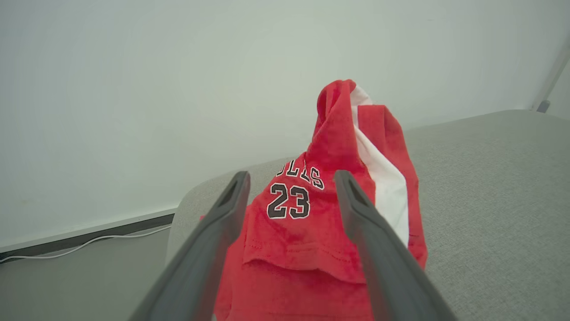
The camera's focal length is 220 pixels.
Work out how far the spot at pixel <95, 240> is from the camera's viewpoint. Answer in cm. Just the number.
64

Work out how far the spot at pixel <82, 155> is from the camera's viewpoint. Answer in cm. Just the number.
57

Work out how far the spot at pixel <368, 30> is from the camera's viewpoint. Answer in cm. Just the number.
58

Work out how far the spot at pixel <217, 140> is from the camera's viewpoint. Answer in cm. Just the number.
67

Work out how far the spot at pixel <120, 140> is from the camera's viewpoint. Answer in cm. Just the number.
58

